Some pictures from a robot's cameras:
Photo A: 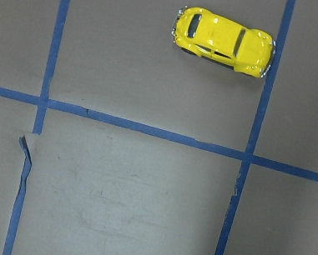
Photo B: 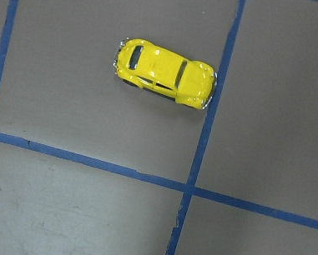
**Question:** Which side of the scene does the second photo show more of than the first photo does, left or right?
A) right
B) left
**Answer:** A)

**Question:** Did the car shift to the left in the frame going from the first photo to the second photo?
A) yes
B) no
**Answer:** A)

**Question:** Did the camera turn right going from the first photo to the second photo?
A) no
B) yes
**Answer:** B)

